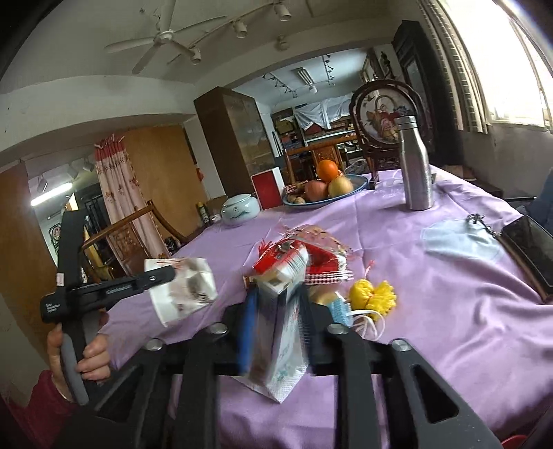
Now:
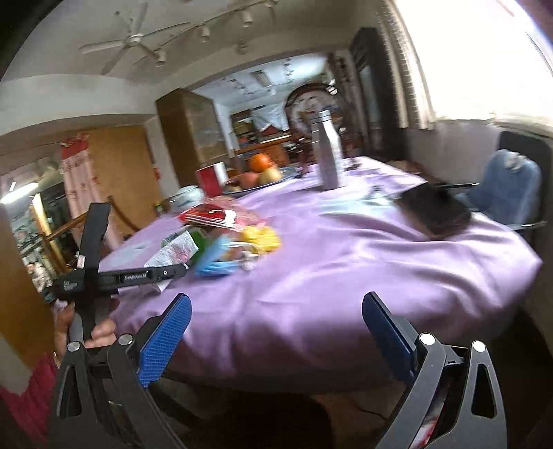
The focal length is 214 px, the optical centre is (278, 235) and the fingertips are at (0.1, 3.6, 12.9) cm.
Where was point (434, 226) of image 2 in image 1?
[545, 281]
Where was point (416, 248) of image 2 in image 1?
[539, 314]
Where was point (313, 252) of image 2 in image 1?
[443, 319]
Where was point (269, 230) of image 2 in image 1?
[385, 286]
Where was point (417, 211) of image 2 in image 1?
[523, 255]
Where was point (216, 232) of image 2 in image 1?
[324, 289]
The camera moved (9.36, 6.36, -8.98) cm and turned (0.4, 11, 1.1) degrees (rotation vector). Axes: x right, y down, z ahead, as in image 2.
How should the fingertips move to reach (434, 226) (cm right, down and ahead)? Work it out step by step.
In image 1: (545, 281)
Lens distortion: too large to triangulate
Depth by eye ~ 22.4 cm
Right of the camera ~ 20.2 cm
Down from the camera ~ -1.2 cm
From the fingertips = (right, down, depth) - fingertips = (20.2, -1.2, 22.4) - (0.1, 3.6, 12.9) = (20.1, -4.8, 9.5) cm
Between the fingers? no
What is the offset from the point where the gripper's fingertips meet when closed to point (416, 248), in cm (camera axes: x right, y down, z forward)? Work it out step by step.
In image 1: (539, 314)
Lens distortion: too large to triangulate
Depth by eye ~ 21.1 cm
Right of the camera ~ 16.0 cm
Down from the camera ~ 1.5 cm
From the fingertips = (right, down, depth) - fingertips = (16.0, 1.5, 21.1) - (0.1, 3.6, 12.9) = (15.9, -2.1, 8.2) cm
Between the fingers? no
